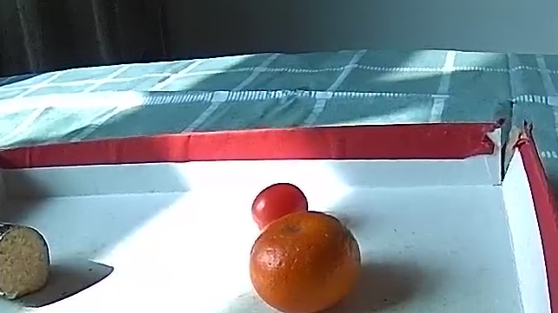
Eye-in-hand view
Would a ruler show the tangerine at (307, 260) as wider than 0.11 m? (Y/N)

N

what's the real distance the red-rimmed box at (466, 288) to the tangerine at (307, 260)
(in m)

0.068 m

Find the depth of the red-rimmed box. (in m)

0.258 m

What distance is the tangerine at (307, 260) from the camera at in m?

0.245 m

